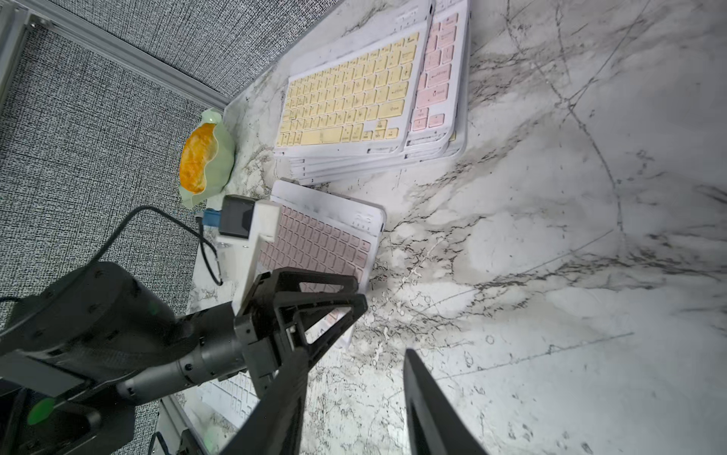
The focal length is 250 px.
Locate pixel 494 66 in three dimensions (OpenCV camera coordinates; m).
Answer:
(0.124, -0.127, 0.224)

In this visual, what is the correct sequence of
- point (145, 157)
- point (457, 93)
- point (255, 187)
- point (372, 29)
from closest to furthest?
point (457, 93), point (372, 29), point (255, 187), point (145, 157)

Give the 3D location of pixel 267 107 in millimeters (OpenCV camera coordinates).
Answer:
(-185, -227, 544)

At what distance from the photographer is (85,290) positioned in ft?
0.593

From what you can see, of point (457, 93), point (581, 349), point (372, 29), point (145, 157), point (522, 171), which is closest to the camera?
point (581, 349)

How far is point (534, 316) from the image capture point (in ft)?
0.566

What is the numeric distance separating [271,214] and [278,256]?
0.202m

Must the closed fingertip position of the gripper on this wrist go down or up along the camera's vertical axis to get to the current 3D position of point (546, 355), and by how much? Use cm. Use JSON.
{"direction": "down", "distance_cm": 3.1}

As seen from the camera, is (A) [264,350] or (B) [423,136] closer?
(A) [264,350]

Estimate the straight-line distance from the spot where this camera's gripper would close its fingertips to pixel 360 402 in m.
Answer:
0.199

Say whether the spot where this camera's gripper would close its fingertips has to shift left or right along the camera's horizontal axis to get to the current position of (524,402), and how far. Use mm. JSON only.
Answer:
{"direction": "right", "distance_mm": 112}

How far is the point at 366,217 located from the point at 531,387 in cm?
19.3

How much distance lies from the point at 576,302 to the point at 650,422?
5.8cm

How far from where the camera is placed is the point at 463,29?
0.727ft

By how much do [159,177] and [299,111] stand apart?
0.552 meters

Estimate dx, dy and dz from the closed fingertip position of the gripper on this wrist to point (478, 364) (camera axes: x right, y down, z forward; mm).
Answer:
(92, 49, 95)

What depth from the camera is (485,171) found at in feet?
0.696

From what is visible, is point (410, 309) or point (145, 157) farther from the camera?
point (145, 157)

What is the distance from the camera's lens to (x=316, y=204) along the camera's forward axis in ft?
1.191

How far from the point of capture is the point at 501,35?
0.224m

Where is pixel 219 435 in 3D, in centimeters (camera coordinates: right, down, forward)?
(-22.9, 33.9, 43.2)

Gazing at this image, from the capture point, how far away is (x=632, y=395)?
0.449 ft

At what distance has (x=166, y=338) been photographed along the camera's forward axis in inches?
7.66

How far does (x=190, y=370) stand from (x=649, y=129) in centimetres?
35.7

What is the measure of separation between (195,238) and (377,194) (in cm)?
68.1

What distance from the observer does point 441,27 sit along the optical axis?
238 millimetres

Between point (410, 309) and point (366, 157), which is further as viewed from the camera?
point (366, 157)
